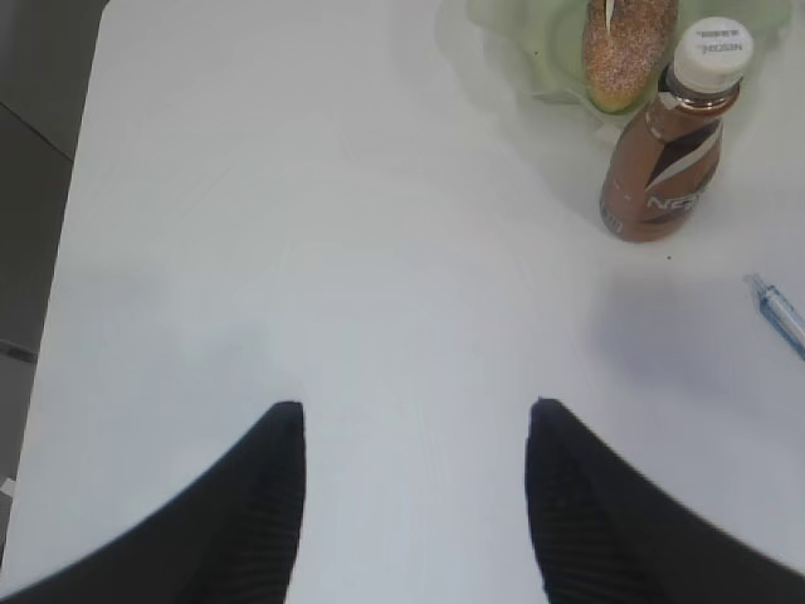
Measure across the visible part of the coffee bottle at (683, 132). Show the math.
Physical span ≈ 4.7 cm
Edges: (641, 111), (719, 150)
Span in the image = √((719 − 641)² + (150 − 111)²) = 87 px
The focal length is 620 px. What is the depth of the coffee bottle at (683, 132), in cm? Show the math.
Depth = focal length × physical span ÷ span in the image = 620 × 4.7 ÷ 87 = 33.5 cm
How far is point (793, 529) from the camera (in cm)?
34.9
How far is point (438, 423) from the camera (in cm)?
39.6
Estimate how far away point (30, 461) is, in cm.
42.6
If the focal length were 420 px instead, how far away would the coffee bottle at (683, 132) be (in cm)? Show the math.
Depth = focal length × physical span ÷ span in the image = 420 × 4.7 ÷ 87 = 22.7 cm
